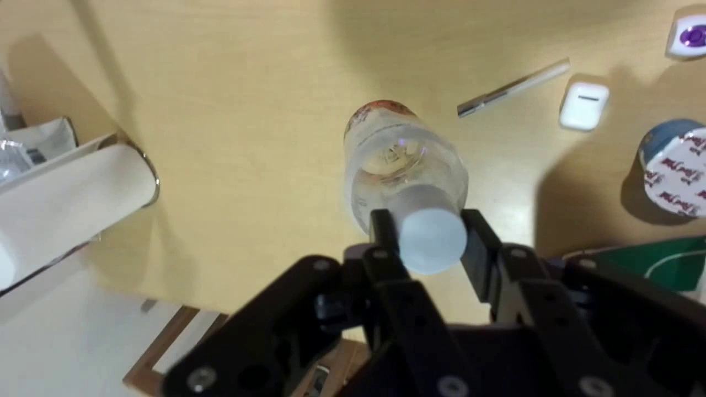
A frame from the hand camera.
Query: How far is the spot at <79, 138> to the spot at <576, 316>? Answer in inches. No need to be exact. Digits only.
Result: 37
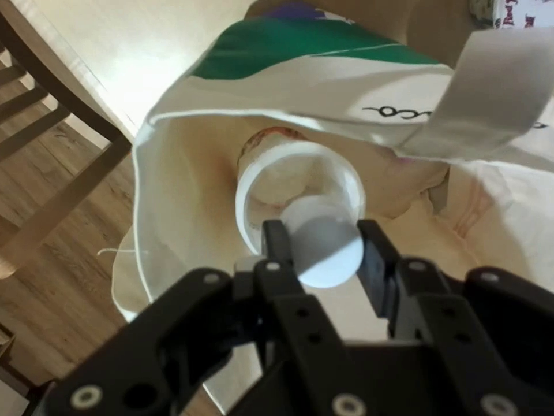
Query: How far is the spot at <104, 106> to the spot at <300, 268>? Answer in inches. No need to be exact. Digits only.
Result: 16
